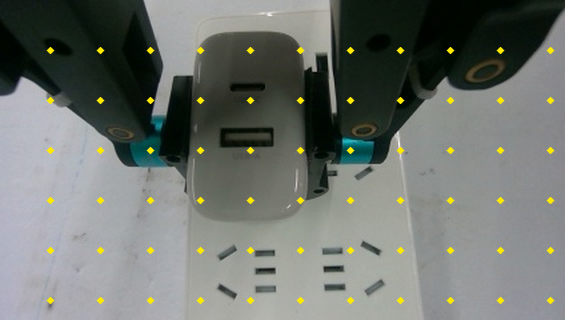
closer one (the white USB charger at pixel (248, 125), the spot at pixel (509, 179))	the white USB charger at pixel (248, 125)
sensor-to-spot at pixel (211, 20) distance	132 millimetres
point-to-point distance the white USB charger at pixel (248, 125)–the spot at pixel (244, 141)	4 millimetres
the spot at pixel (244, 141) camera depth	63 millimetres
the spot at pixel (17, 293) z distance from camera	138 millimetres
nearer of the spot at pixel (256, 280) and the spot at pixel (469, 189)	the spot at pixel (256, 280)
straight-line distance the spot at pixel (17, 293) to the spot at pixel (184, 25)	160 millimetres
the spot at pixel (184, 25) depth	167 millimetres
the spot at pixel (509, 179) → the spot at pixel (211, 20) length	161 millimetres
